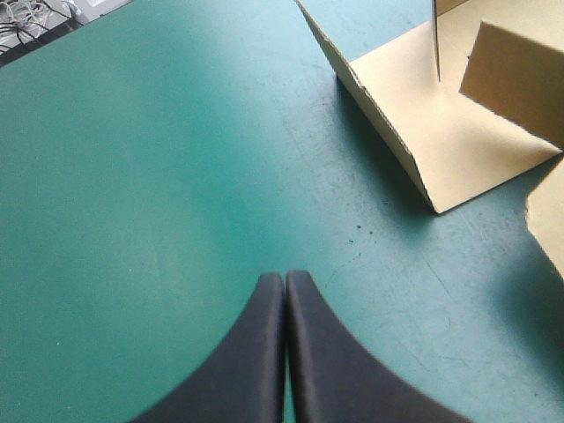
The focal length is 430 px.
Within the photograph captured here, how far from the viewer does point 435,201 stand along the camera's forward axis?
1.148 ft

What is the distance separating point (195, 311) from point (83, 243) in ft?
0.483

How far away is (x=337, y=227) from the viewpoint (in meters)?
0.366

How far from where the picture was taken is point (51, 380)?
372mm

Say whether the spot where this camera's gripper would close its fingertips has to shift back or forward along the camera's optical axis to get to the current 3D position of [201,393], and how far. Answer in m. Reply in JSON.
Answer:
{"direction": "back", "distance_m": 0.054}

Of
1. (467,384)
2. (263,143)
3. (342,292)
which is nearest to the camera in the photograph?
(467,384)

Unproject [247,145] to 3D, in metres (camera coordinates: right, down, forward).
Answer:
(-0.031, -0.044, 0.434)

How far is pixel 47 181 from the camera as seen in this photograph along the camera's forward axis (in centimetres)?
48.6

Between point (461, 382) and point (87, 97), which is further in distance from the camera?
point (87, 97)

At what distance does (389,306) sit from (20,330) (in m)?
0.332

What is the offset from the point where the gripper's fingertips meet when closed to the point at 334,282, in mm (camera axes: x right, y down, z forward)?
(43, 42, 224)

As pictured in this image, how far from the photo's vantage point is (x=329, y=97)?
1.423 ft

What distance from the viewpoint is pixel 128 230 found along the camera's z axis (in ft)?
1.393

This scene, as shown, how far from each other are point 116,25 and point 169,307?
0.413 metres

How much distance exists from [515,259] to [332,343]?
11.23 inches

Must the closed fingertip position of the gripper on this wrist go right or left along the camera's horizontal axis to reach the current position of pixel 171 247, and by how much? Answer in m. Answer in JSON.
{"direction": "left", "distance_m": 0.100}

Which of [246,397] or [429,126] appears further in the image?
[429,126]

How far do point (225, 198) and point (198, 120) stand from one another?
4.22 inches

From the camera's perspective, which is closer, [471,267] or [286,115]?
[471,267]

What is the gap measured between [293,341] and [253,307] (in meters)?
0.011

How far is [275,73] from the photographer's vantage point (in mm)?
470

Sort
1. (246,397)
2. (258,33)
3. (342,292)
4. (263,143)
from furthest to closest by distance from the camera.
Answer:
(258,33), (263,143), (342,292), (246,397)

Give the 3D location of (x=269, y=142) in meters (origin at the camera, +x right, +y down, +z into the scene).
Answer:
(-0.009, -0.047, 0.428)

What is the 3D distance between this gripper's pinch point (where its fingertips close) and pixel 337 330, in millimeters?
36

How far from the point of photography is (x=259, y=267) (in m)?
0.368

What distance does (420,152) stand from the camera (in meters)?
0.375

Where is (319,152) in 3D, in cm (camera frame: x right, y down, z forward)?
(3.8, -3.6, 40.6)
